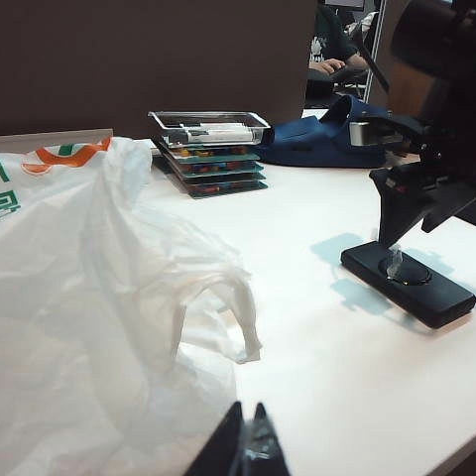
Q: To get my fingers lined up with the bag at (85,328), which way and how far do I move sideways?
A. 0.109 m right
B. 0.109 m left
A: B
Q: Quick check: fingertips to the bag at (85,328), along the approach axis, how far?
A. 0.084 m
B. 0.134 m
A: B
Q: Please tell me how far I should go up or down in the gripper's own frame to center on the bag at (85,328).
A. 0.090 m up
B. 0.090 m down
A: B
